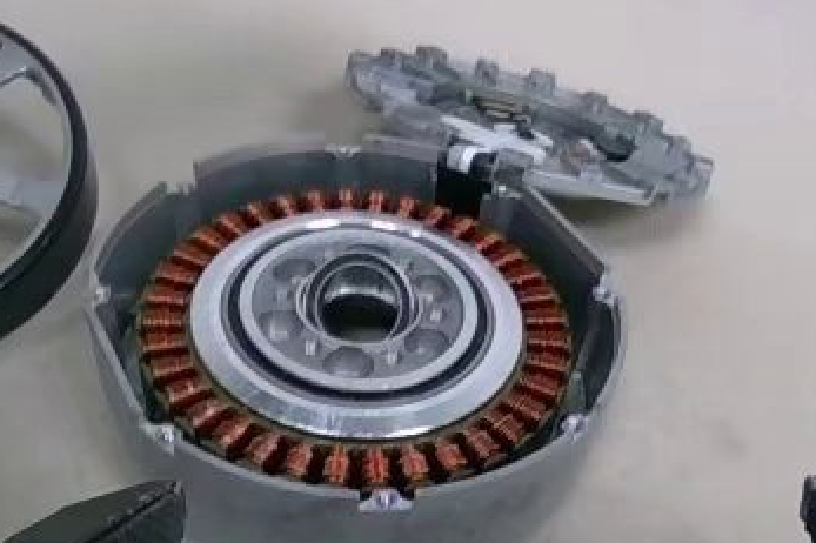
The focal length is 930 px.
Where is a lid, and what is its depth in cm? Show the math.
Location: (579, 146)
Endpoints: (346, 78), (709, 177)
Size in pixels = √((709 - 346)² + (177 - 78)²) = 376 px
Real size ≈ 7.7 cm
Distance from the camera = focal length × real size / size in pixels = 930 × 7.7 / 376 = 19.0 cm
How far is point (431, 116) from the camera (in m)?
0.188
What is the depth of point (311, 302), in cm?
16.2
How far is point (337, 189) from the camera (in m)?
0.183
